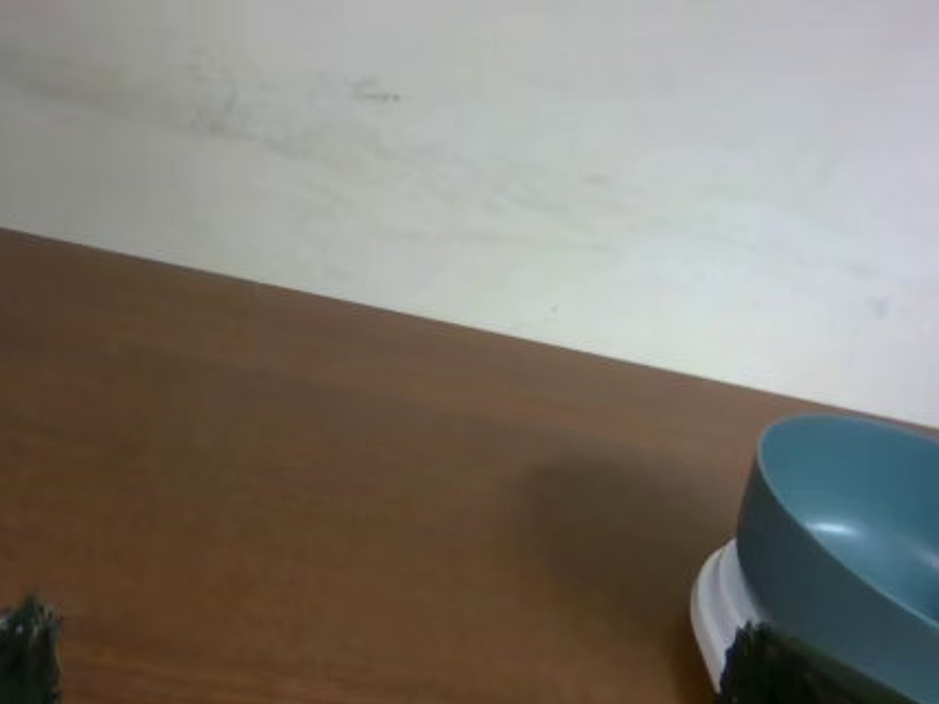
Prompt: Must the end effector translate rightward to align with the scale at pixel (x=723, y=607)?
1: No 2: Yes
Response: 2

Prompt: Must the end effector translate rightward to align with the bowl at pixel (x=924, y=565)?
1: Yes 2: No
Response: 1

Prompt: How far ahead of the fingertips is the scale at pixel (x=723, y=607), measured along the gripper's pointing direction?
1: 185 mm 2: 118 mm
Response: 1

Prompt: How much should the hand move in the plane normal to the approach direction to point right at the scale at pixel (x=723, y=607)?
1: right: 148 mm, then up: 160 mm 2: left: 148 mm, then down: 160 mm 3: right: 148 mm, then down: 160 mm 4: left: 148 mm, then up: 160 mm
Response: 3

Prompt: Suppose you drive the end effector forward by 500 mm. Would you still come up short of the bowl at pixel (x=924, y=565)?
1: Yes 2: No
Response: 2

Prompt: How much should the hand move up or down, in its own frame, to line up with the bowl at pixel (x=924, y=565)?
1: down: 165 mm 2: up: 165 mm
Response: 1

